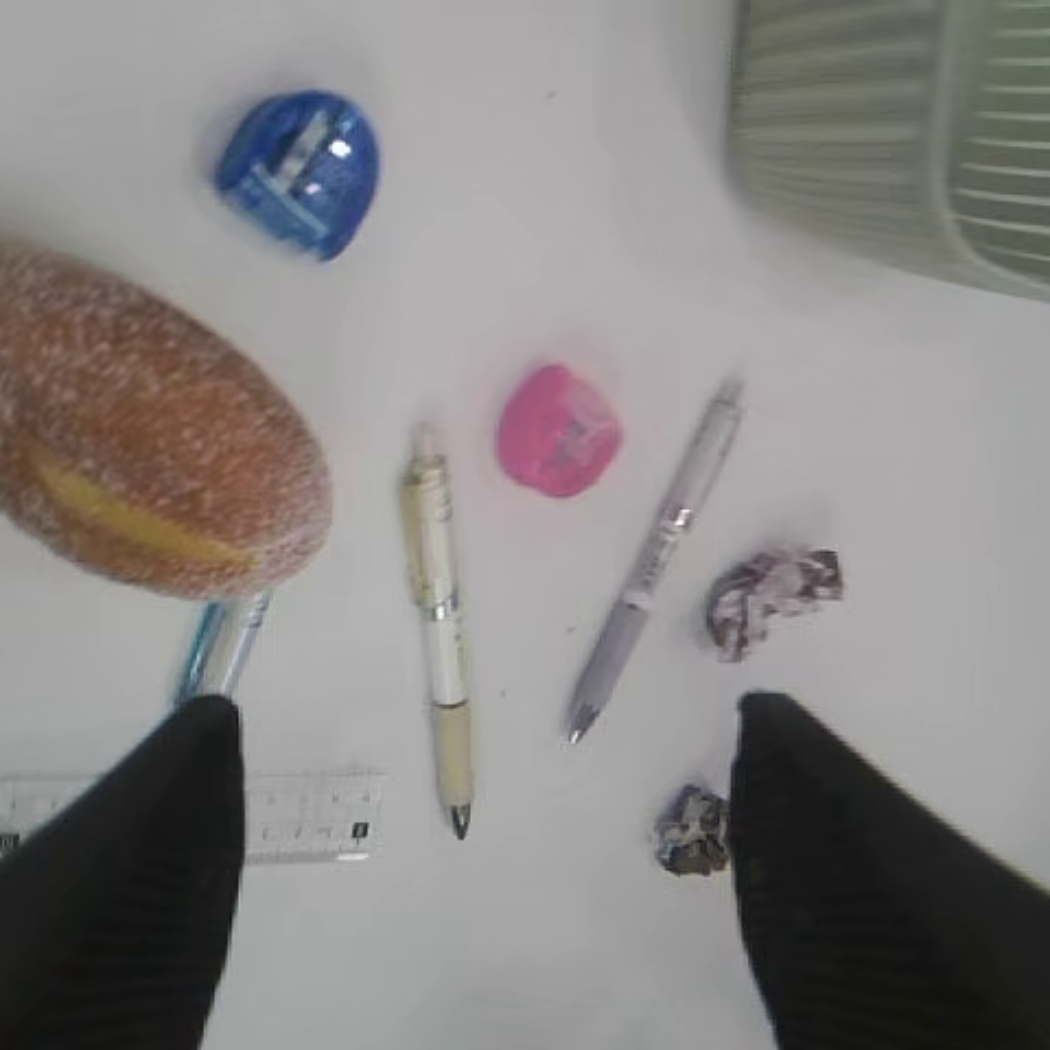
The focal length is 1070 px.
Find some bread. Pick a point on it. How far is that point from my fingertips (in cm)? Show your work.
Where the fingertips would meet: at (493, 773), depth: about 12.0 cm
Bread: at (106, 418), depth: about 22.2 cm
Ahead = object depth - fingertip depth = 22.2 - 12.0 = 10.2 cm
Right of the fingertips: about -7.8 cm
Down from the fingertips: about -4.6 cm
Straight-line distance = sqrt(ahead^2 + right^2 + down^2) = sqrt(10.2^2 + (-7.8)^2 + (-4.6)^2) = 13.6 cm
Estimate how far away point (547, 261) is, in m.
0.345
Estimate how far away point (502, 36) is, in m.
0.320
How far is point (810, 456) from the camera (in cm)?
43.4
